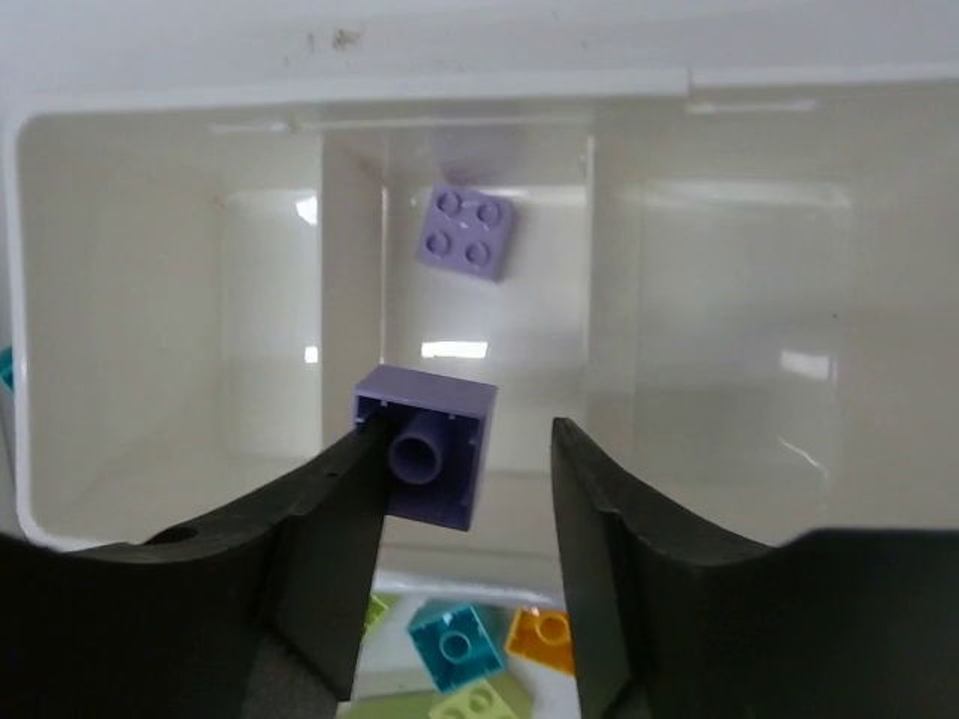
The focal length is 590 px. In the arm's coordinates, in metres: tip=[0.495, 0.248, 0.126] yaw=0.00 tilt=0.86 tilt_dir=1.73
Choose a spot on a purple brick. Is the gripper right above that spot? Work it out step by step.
Purple brick: at (429, 442)
Going straight down, the gripper lands at: (469, 430)
Offset right in the image ≈ -0.006 m
Offset up in the image ≈ -0.001 m
Image right, in the arm's axes = (cos(yaw), sin(yaw)) = (cos(0.00), sin(0.00)) = (1.000, 0.000)
Image up, in the arm's axes = (-sin(yaw), cos(yaw)) = (0.000, 1.000)
Move = offset right × image right + offset up × image up = -0.006 × (1.000, 0.000) + (-0.001) × (0.000, 1.000) = (-0.006, -0.001) m
Target = tip + move = (0.495, 0.248) + (-0.006, -0.001) = (0.489, 0.247) m
Distance to move = √((-0.006)² + (-0.001)²) = 0.006 m
Lined up (within 0.02 m)? 0.006 < 0.02, so yes
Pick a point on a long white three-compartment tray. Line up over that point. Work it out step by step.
Long white three-compartment tray: at (480, 87)
Going straight down, the gripper lands at: (469, 430)
Offset right in the image ≈ 0.000 m
Offset up in the image ≈ 0.089 m
Image right, in the arm's axes = (cos(yaw), sin(yaw)) = (cos(0.00), sin(0.00)) = (1.000, 0.000)
Image up, in the arm's axes = (-sin(yaw), cos(yaw)) = (0.000, 1.000)
Move = offset right × image right + offset up × image up = 0.000 × (1.000, 0.000) + 0.089 × (0.000, 1.000) = (0.000, 0.089) m
Target = tip + move = (0.495, 0.248) + (0.000, 0.089) = (0.495, 0.337) m
Distance to move = √(0.000² + 0.089²) = 0.089 m
Lined up already (within 0.02 m)? 0.089 ≥ 0.02, so no
